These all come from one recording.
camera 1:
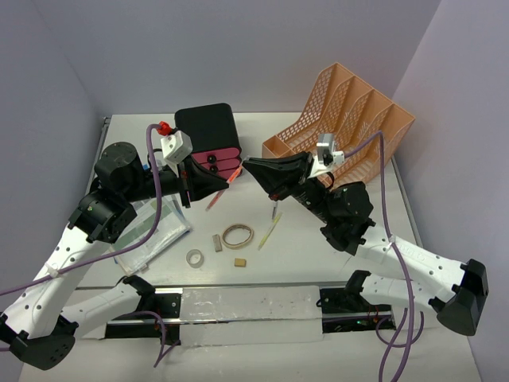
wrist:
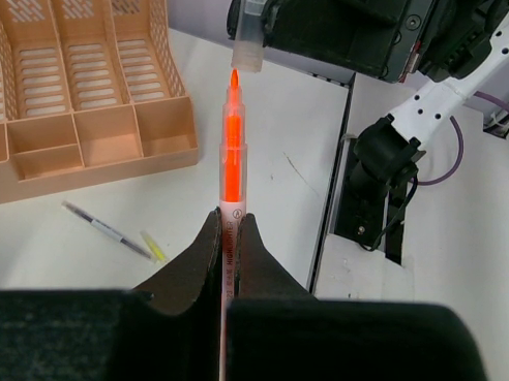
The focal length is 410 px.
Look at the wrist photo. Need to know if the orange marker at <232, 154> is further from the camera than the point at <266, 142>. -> nope
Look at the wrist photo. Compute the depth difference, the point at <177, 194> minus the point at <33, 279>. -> 4.1 in
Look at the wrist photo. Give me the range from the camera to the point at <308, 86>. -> 30.7 in
